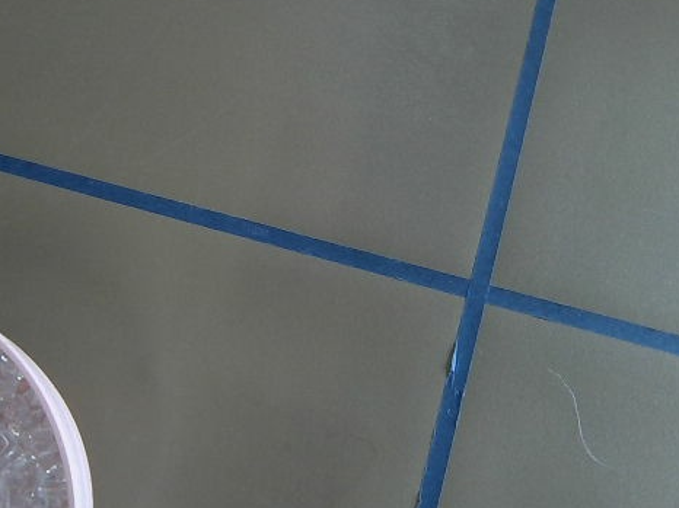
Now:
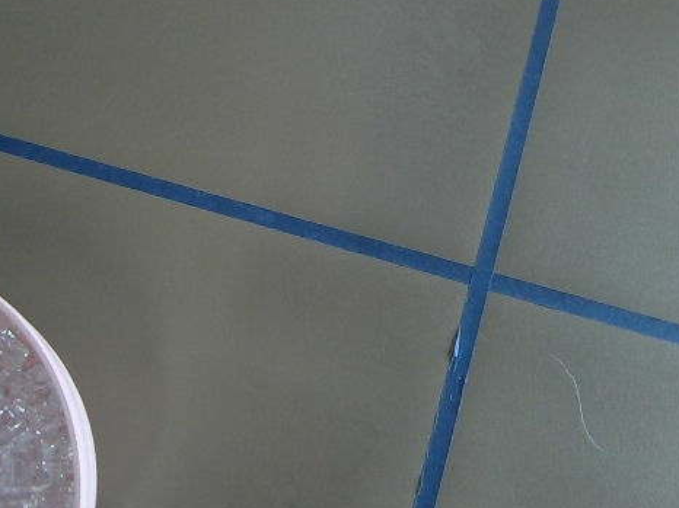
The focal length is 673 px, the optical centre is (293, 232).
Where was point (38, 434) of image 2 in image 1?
[33, 459]
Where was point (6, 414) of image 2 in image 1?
[1, 439]
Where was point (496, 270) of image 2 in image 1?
[492, 282]
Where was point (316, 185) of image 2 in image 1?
[310, 198]
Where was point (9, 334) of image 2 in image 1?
[2, 358]
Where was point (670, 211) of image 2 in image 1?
[668, 220]
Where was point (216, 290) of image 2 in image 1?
[210, 307]
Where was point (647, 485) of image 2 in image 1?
[646, 498]
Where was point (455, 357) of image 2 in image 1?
[452, 371]
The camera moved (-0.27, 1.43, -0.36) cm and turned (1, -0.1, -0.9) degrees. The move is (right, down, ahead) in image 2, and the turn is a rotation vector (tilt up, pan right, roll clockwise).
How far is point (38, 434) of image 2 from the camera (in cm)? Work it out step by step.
Same point in image 1: (33, 459)
Lens distortion: small
With the camera's turn undone = (33, 459) rotated by (-1, 0.1, 0.9) degrees = (29, 468)
Parallax in y = 468 − 434 = 34 px
Pixels from centre = 468 − 232 = 236 px
Depth = (focal length × move down − pixels from centre × move ahead) / parallax = (673 × 1.43 − 236 × (-0.36)) / 34 = (962.39 − (-84.96)) / 34 = 1047.35 / 34 = 30.8 cm
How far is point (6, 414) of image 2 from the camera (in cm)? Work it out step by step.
Same point in image 1: (1, 439)
Lens distortion: small
With the camera's turn undone = (1, 439) rotated by (-1, 0.1, 0.9) degrees = (-3, 447)
Parallax in y = 447 − 414 = 33 px
Pixels from centre = 447 − 232 = 215 px
Depth = (focal length × move down − pixels from centre × move ahead) / parallax = (673 × 1.43 − 215 × (-0.36)) / 33 = (962.39 − (-77.4)) / 33 = 1039.79 / 33 = 31.5 cm
